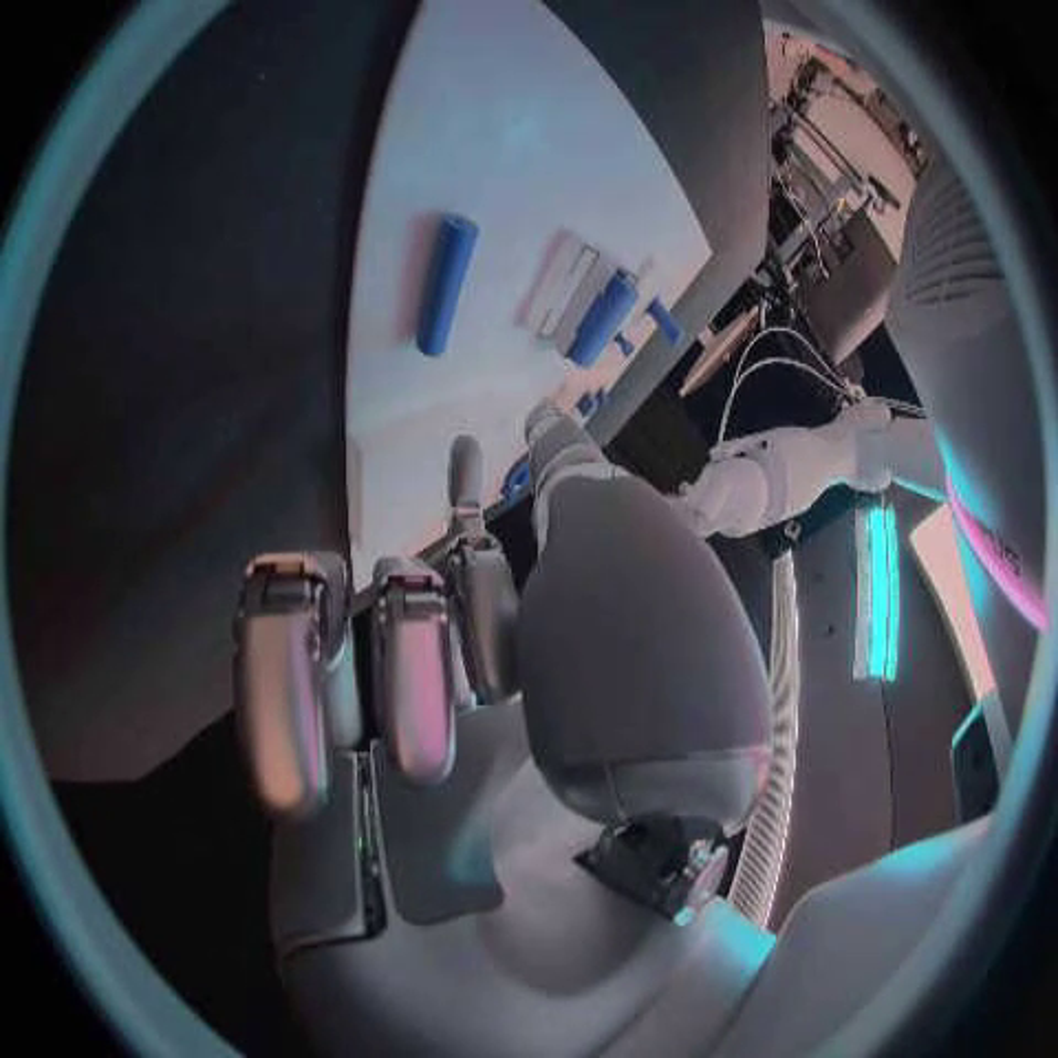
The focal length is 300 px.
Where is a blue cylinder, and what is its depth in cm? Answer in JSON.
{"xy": [457, 236], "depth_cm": 8.2}
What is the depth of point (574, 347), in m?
0.193
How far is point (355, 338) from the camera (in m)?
0.101
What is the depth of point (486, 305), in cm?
13.8
